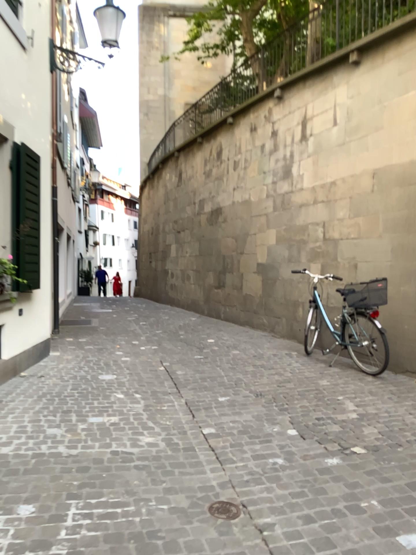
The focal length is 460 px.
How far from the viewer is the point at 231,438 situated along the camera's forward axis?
331 centimetres

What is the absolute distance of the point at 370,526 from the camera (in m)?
2.21

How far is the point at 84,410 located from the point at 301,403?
186 cm

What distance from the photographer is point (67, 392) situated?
4.14 metres

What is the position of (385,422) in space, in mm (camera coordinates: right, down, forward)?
(1388, 1176, 3539)

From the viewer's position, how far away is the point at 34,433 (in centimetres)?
319

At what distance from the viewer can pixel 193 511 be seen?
233cm

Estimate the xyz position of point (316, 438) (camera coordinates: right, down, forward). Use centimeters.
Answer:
(78, 120, 327)

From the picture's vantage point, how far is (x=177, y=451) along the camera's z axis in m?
3.07

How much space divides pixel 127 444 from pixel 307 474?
1.21 meters

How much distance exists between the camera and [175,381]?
4.75m

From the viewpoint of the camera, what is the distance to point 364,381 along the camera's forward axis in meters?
4.62

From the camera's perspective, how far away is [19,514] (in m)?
2.21

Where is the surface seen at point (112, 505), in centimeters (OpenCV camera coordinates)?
(-48, 120, 233)
